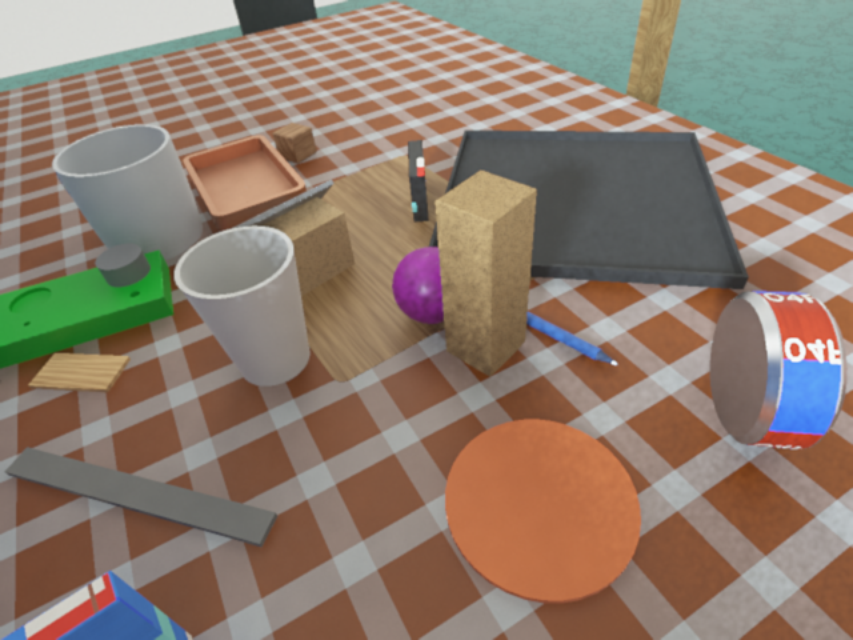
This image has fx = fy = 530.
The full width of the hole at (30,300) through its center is 3.1 centimeters.
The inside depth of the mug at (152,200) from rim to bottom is 8.5 centimeters.
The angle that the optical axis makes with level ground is 44°.
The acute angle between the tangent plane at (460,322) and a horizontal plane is 90°.
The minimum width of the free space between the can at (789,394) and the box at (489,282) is 11.5 centimeters.
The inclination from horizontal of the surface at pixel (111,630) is 90°.
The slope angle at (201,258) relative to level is 83°.
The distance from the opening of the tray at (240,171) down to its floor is 1.6 centimeters.
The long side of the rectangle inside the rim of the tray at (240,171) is 13.9 centimeters.
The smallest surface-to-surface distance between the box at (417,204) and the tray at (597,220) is 1.1 centimeters.
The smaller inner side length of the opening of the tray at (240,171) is 8.2 centimeters.
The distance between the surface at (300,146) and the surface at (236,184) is 8.5 centimeters.
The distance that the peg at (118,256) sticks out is 1.8 centimeters.
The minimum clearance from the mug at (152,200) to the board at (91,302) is 1.1 centimeters.
